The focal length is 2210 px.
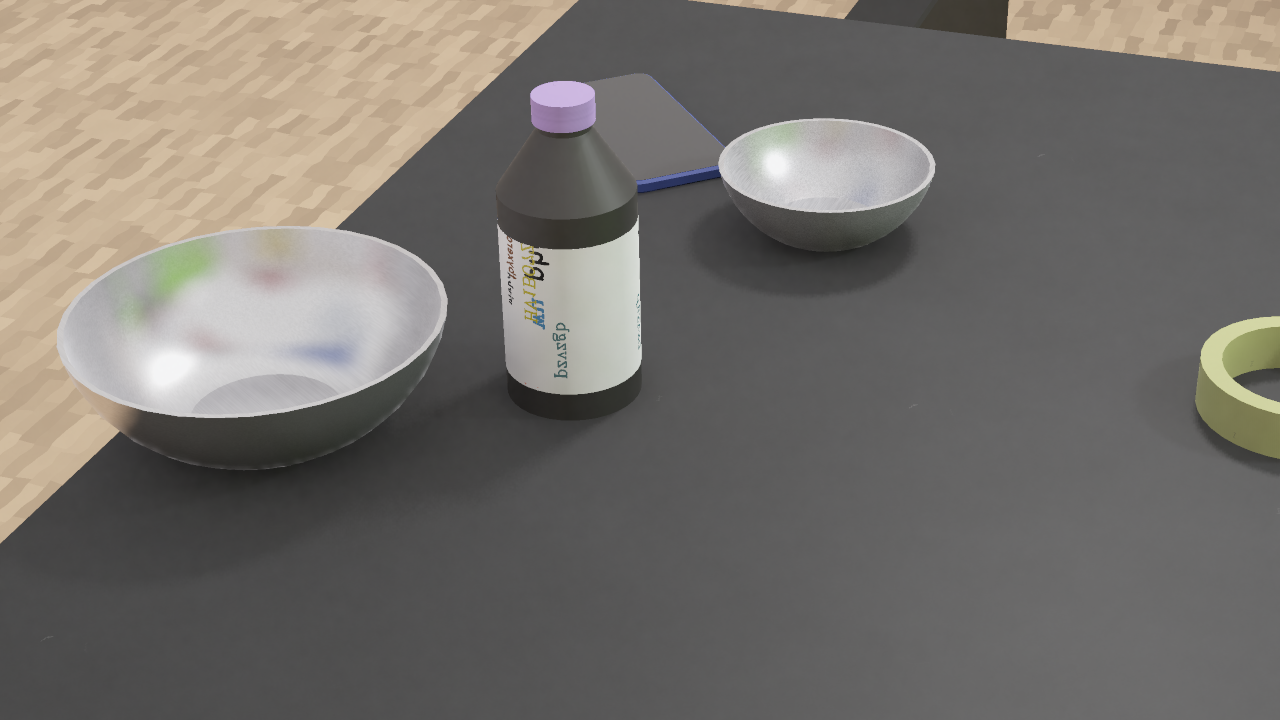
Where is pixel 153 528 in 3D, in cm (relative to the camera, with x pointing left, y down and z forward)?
(22.1, 7.7, 100.3)

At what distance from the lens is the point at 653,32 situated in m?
1.495

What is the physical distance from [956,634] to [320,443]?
0.980 feet

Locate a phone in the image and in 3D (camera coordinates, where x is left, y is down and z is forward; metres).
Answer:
(653,133), at (-0.008, -0.137, 1.337)

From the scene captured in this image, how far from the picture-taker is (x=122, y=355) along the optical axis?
108.4 centimetres

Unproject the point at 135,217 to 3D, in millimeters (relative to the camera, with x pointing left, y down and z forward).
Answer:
(607, -172, 2655)

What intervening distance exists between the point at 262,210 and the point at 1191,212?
161.2 centimetres

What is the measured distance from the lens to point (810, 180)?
127.0cm

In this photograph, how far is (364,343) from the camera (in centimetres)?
111.1

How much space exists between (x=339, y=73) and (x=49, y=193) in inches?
18.70

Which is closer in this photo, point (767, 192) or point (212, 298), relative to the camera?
point (212, 298)

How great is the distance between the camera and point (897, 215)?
3.897 feet

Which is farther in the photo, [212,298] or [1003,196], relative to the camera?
[1003,196]

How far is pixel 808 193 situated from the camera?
126.7cm

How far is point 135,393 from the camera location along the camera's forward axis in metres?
1.075

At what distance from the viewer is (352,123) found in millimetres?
2876

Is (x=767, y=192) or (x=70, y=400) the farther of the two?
(x=70, y=400)
